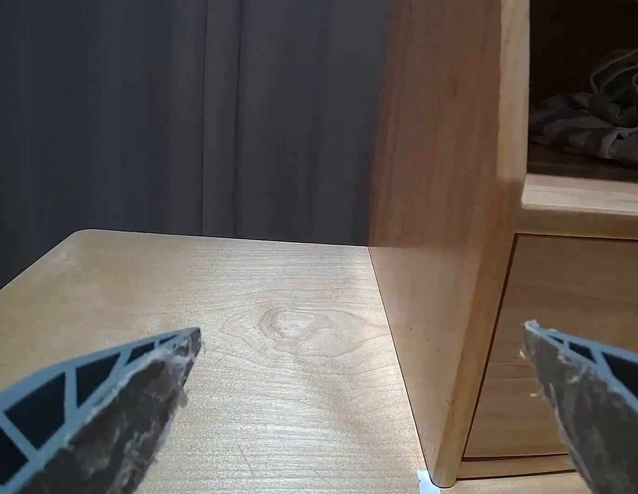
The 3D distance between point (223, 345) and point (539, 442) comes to 24 centimetres.
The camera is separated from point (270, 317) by 41 centimetres.
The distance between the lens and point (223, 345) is 36 centimetres.
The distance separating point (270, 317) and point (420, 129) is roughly 21 centimetres.
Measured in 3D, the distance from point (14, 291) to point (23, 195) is 79 centimetres.
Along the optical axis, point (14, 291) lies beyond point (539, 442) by 17 centimetres.
